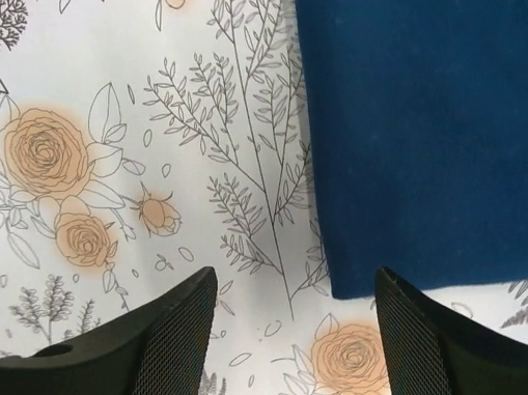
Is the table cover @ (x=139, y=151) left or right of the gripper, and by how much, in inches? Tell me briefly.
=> 2.7 inches left.
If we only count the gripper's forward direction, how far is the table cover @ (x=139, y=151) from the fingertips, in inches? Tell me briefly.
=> The table cover @ (x=139, y=151) is 2.2 inches ahead.
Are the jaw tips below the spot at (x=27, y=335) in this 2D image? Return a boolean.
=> False.
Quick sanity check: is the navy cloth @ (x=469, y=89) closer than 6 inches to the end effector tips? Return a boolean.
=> true
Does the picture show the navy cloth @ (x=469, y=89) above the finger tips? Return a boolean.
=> True.
